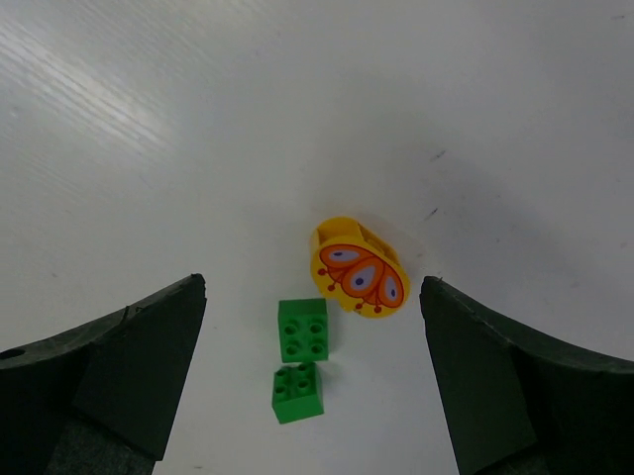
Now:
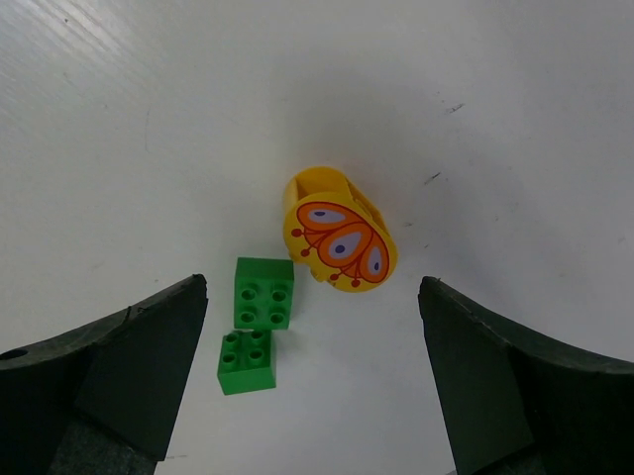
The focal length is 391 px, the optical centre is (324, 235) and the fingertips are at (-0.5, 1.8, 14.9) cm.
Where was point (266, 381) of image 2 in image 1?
[315, 408]
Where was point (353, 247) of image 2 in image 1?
[370, 279]
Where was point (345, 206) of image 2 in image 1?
[358, 245]
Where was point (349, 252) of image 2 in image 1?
[367, 283]
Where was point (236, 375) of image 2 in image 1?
[288, 404]
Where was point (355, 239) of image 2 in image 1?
[370, 272]
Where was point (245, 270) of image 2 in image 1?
[285, 310]
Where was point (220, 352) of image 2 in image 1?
[273, 386]
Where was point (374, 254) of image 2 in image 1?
[389, 283]
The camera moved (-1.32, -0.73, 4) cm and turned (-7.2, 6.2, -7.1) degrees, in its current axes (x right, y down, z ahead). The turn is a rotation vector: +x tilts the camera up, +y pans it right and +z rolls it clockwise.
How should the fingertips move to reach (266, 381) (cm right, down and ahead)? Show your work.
Same point in image 1: (315, 408)
Lens distortion: small
With the camera's turn undone = (315, 408) rotated by (7.2, -6.2, 7.1) degrees = (256, 349)
Shift in y = 349 - 381 = -32 px
Pixels from centre = 349 - 235 = 114 px
Depth = (focal length * move down - pixels from centre * move ahead) / shift = (391 * (-0.73) - 114 * 4) / (-32) = (-285.43 - 456) / (-32) = -741.43 / (-32) = 23.2 cm
Right of the camera = (x - centre x) * depth / focal length = (266 - 324) * 23.2 / 391 = -3.4 cm
Down from the camera = (y - centre y) * depth / focal length = (381 - 235) * 23.2 / 391 = 8.7 cm
Offset = (right, down, depth) - fingertips = (-3.4, 8.7, 23.2) - (-0.5, 1.8, 14.9) = (-2.9, 6.9, 8.3) cm
Would closing now pinch that exact spot? no
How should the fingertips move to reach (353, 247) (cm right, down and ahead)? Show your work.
Same point in image 1: (370, 279)
Lens distortion: small
With the camera's turn undone = (370, 279) rotated by (7.2, -6.2, 7.1) degrees = (325, 232)
Shift in x = 325 - 353 = -28 px
Pixels from centre = 325 - 324 = 1 px
Depth = (focal length * move right - pixels from centre * move ahead) / shift = (391 * (-1.32) - 1 * 4) / (-28) = (-516.12 - 4) / (-28) = -520.12 / (-28) = 18.6 cm
Right of the camera = (x - centre x) * depth / focal length = (353 - 324) * 18.6 / 391 = 1.4 cm
Down from the camera = (y - centre y) * depth / focal length = (247 - 235) * 18.6 / 391 = 0.6 cm
Offset = (right, down, depth) - fingertips = (1.4, 0.6, 18.6) - (-0.5, 1.8, 14.9) = (1.9, -1.2, 3.7) cm
Would closing now pinch that exact spot? no
